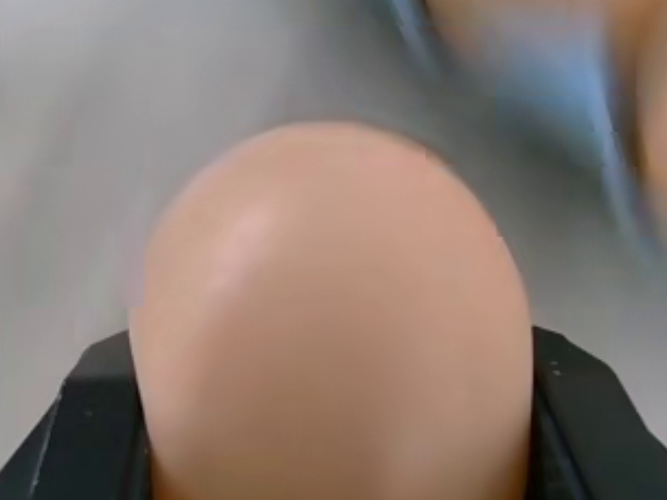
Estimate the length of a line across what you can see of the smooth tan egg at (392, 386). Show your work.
Physical size: about 3.2 cm
Edge pixels: (147, 422), (531, 367)
Size in the image = sqrt((531 - 147)^2 + (422 - 367)^2) = 388 px
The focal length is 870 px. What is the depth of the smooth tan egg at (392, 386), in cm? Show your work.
Depth = focal length * physical size / size in the image = 870 * 3.2 / 388 = 7.2 cm
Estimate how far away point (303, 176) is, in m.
0.07
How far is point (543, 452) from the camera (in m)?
0.07
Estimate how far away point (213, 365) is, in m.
0.07
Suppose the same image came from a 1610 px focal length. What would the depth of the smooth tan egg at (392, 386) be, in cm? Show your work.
Depth = focal length * physical size / size in the image = 1610 * 3.2 / 388 = 13.3 cm
